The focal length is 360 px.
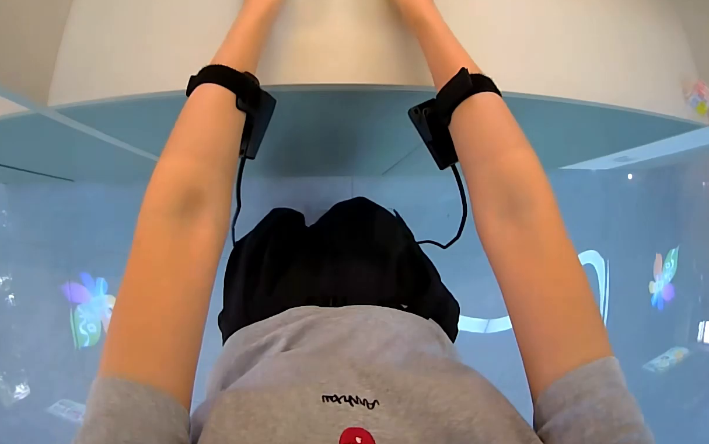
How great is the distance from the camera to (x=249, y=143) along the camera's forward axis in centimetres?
33.1

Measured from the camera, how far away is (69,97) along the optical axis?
1.145ft

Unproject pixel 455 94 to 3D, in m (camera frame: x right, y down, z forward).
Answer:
(0.087, -0.105, 0.281)

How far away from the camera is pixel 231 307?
42.6 centimetres

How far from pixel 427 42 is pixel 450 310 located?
1.026ft

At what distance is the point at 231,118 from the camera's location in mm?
268

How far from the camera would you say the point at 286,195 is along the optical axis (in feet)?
3.880

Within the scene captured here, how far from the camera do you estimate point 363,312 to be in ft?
1.128

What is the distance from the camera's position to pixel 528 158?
0.246 metres

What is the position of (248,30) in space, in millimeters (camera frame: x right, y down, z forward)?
(-96, -174, 285)

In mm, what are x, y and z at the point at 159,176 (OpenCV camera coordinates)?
(-135, -29, 221)

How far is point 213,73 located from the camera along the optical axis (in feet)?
0.871

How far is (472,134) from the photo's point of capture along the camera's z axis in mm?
273
